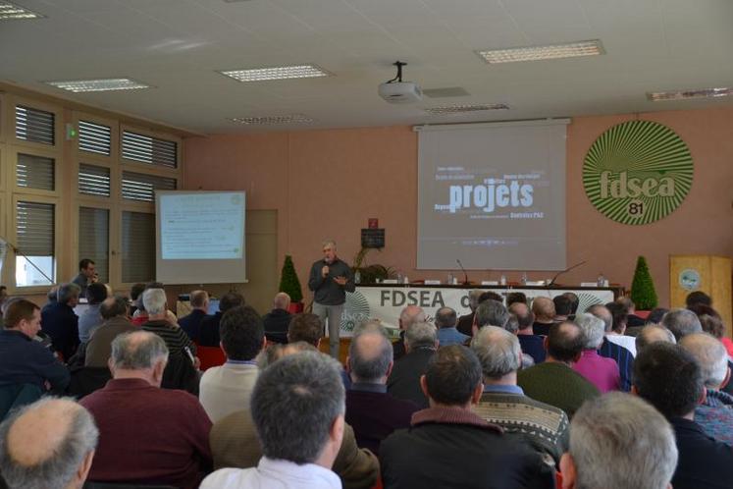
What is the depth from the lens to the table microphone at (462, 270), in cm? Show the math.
Edge pixels: (459, 259), (466, 285)
Physical size across the view ≈ 38.5 cm
Size in pixels = sqrt((466 - 459)^2 + (285 - 259)^2) = 27 px
Focal length ≈ 740 px
Depth = focal length * physical size / size in pixels = 740 * 38.5 / 27 = 1055.2 cm
